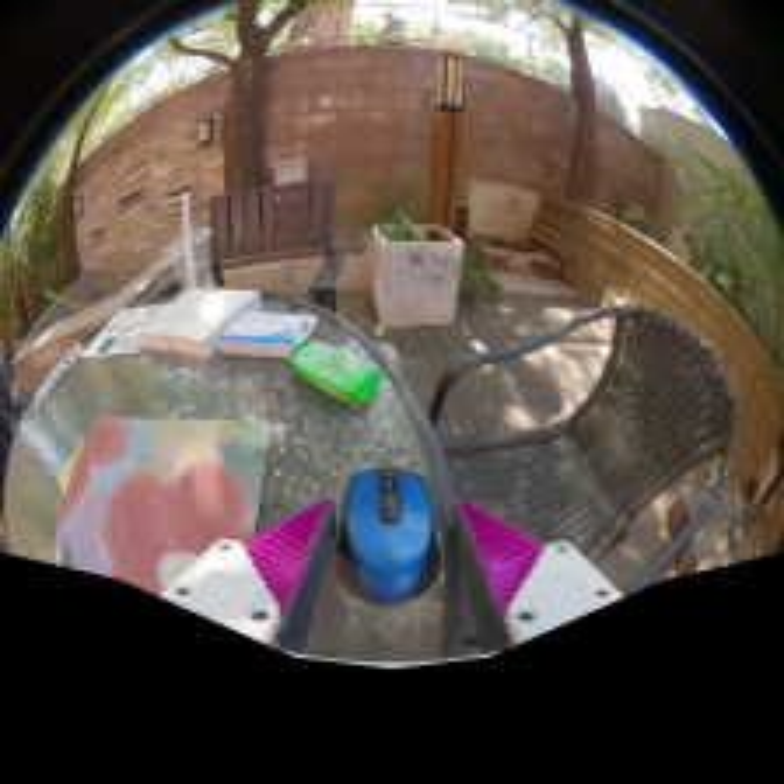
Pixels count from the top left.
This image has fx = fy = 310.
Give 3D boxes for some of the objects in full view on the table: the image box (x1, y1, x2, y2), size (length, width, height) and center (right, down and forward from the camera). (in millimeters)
- blue computer mouse: [340, 469, 441, 602]; [81, 52, 34]; [-2, 84, 166] mm
- green plastic packet: [290, 340, 382, 402]; [88, 41, 19]; [-54, -16, 279] mm

